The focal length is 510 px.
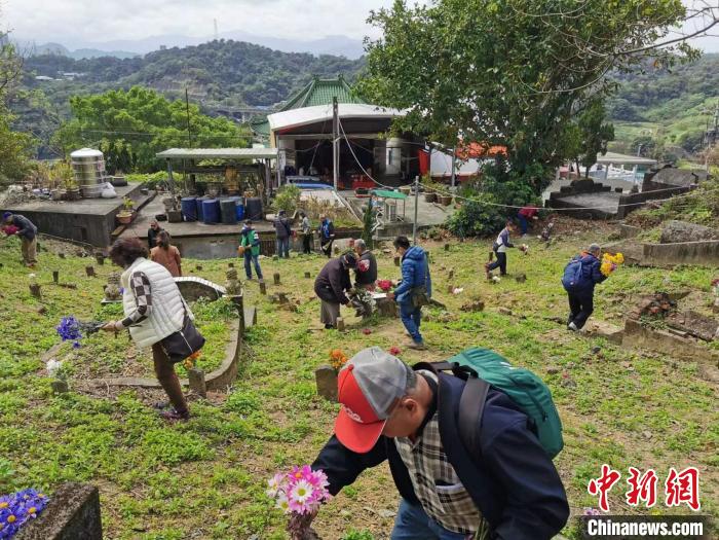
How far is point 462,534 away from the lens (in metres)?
2.33

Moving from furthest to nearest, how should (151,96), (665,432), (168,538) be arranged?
(151,96), (665,432), (168,538)

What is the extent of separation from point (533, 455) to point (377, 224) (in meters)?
18.3

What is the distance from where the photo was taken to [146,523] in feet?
12.0

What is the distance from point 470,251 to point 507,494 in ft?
50.2

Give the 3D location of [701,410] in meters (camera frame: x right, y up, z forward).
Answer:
(4.04, -1.66, 6.05)

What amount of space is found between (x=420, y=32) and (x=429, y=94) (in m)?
2.14

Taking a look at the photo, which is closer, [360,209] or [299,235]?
[299,235]

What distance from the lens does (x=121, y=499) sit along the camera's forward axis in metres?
3.85

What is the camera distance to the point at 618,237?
15172 millimetres

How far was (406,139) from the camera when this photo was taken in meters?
32.5

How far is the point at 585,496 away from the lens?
14.5 feet

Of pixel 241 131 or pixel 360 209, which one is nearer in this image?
pixel 360 209

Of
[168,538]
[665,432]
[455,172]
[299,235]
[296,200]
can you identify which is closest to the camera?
[168,538]

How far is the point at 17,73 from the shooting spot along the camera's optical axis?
14219mm

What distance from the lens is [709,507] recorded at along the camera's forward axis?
4184 mm

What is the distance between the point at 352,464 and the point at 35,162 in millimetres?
24937

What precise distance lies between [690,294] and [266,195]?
17.3 meters

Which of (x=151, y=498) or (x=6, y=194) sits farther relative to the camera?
(x=6, y=194)

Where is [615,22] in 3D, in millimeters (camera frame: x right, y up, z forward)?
(3806, 3677, 7602)

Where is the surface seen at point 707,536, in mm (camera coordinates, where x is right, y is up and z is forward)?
(2502, -1915, 3684)

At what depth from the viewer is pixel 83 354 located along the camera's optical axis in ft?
21.3

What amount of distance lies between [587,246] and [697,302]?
6.60 meters
